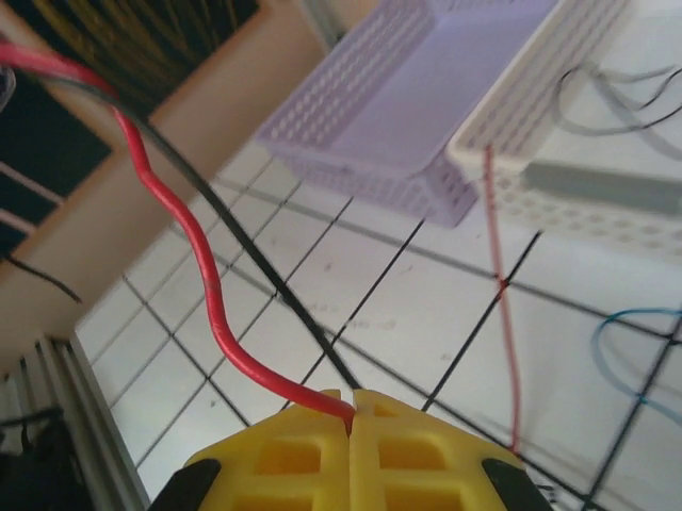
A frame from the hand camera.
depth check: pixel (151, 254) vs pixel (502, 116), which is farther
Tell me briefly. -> Pixel (151, 254) is further.
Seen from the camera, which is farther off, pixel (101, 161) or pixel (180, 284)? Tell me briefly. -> Pixel (101, 161) lies farther out.
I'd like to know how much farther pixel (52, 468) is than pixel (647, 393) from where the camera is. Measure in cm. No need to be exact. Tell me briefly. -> Something like 17 cm.
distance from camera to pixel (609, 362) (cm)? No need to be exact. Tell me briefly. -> Pixel (609, 362) sits about 24 cm away.
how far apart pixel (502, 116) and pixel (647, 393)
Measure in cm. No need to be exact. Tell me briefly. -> Best guess: 21 cm.
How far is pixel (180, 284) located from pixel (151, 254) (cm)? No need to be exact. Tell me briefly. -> Estimated: 13 cm.
